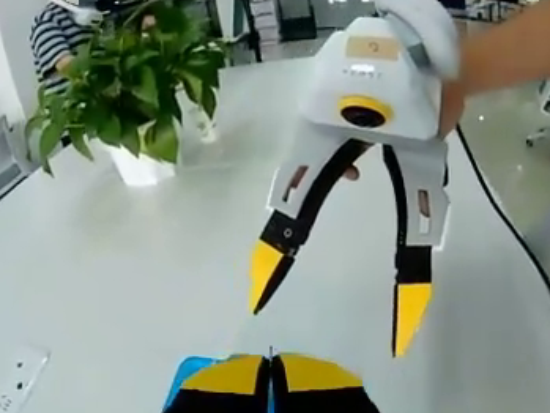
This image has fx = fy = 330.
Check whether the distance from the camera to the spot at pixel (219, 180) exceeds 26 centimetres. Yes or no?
Yes.
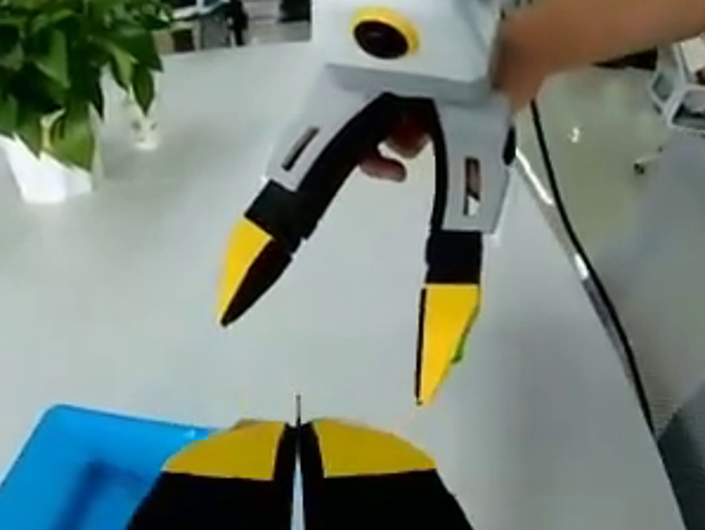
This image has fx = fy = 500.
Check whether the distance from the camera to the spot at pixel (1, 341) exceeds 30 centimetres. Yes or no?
Yes.
